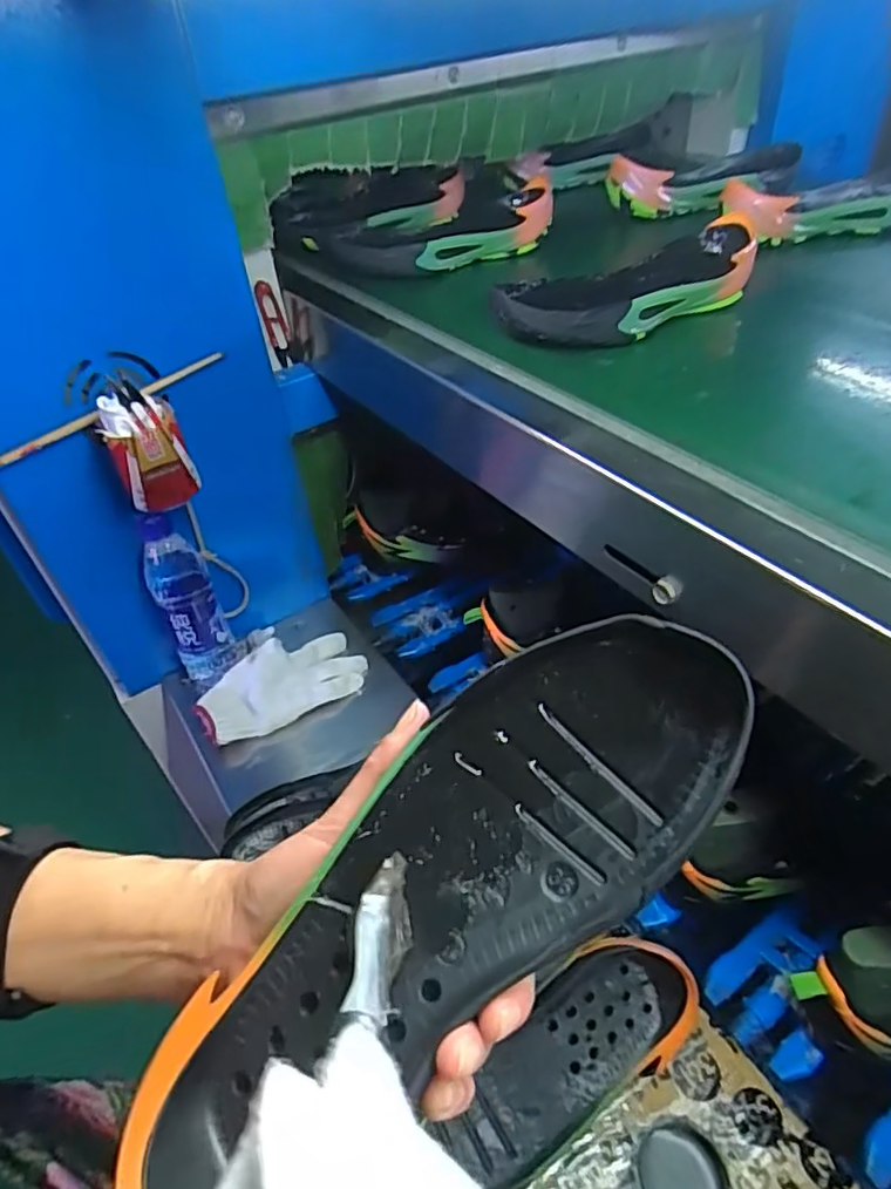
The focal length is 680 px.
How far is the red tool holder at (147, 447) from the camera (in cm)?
63.7
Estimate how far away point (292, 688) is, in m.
0.763
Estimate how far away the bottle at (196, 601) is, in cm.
76.1
